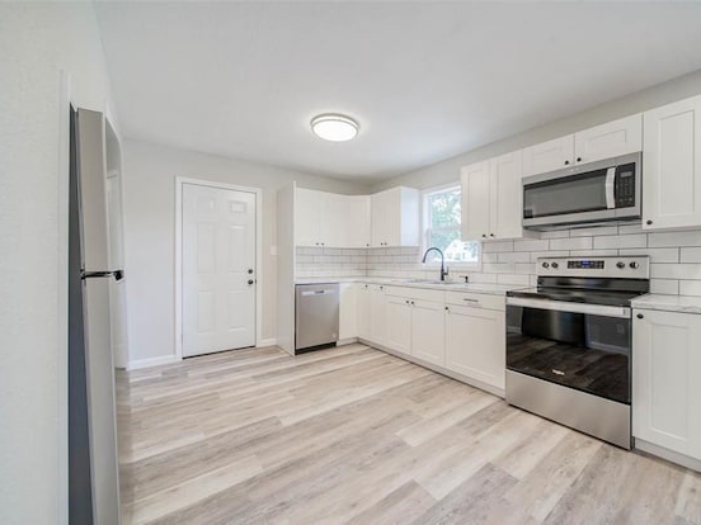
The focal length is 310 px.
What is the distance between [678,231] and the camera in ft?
6.48

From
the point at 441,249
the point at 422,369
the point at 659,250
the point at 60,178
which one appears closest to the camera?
the point at 60,178

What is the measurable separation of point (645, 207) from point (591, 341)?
97cm

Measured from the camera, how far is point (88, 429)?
107 cm

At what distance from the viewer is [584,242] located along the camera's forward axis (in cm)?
245

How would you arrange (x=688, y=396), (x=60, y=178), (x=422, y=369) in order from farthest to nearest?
(x=422, y=369) → (x=688, y=396) → (x=60, y=178)

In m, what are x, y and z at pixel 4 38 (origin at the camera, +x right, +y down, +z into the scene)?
(-0.75, -0.49, 0.72)

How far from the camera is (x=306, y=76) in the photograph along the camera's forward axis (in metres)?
2.18

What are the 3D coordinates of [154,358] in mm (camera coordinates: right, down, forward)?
(-2146, 1061, 3548)

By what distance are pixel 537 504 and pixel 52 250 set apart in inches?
87.7

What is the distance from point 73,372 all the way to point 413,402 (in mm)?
2177

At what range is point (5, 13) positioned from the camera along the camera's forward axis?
0.72 m

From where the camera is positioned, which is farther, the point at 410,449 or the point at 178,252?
the point at 178,252

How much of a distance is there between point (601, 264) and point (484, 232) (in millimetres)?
963

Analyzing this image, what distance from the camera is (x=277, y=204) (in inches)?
169

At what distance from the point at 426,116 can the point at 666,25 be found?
1550 mm

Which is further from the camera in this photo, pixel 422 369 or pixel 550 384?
pixel 422 369

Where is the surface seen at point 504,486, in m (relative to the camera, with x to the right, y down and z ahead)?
(0.82, 1.18, 1.56)

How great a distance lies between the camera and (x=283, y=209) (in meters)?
4.12

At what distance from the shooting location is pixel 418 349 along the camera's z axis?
3.29 m

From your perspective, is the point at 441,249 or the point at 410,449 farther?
the point at 441,249

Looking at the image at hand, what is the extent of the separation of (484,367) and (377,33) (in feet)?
8.58

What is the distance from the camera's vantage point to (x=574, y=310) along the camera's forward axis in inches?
77.7
